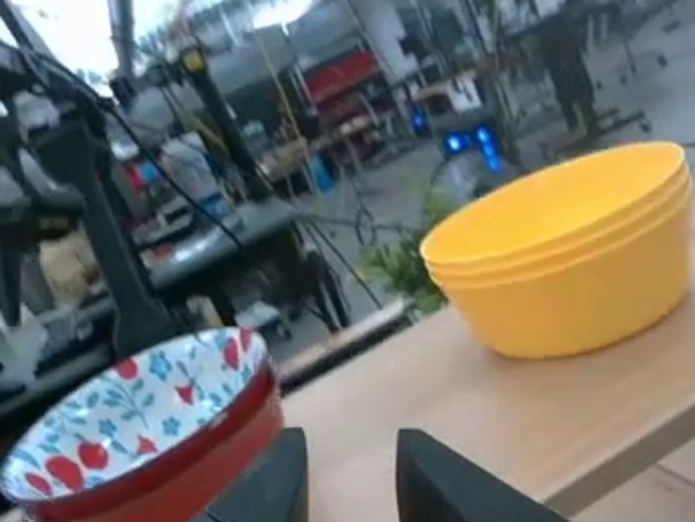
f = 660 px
Operator: Toward the glossy floral bowl at pixel (162, 414): must the yellow bowl at pixel (575, 196) shift left or right in the frame?
Robot: left
Operator: Can you tell me whether moving the gripper 10 cm forward would bring its fingertips beyond the yellow bowl at pixel (575, 196)?
Robot: No
Operator: As seen in the frame, should the glossy floral bowl at pixel (162, 414) be carried up or down to reach the yellow bowl at pixel (575, 196)?
Robot: up
